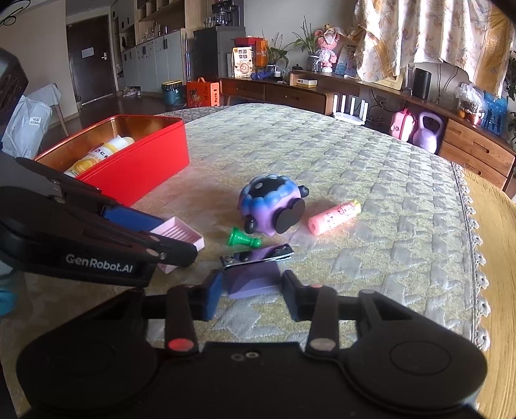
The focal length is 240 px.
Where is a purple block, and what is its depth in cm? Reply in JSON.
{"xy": [251, 279], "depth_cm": 14.8}
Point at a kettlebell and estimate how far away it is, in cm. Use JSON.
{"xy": [425, 139], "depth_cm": 111.6}
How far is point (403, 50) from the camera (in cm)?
104.7
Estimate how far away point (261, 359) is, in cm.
5.2
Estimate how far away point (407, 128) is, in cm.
119.7
